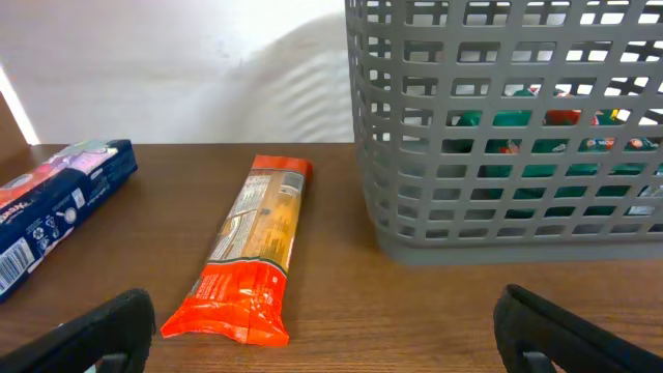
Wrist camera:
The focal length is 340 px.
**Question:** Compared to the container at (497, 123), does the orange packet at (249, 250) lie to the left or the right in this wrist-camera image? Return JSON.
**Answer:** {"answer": "left"}

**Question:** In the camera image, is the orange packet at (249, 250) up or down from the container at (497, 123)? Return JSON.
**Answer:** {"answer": "down"}

